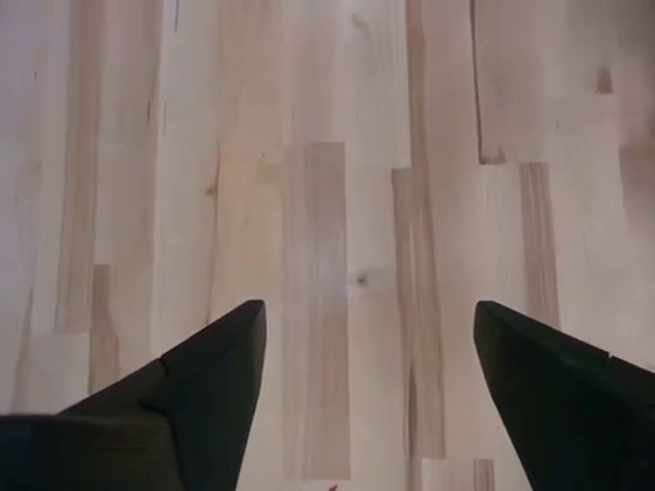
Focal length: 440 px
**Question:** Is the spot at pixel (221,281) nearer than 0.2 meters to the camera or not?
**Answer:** No

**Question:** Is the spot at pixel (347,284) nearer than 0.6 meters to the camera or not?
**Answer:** Yes

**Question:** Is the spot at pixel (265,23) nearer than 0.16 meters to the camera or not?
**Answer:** No

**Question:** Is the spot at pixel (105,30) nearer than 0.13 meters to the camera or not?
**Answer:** No

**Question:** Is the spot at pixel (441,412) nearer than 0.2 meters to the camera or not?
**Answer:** No

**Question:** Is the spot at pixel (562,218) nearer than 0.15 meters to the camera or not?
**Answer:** No

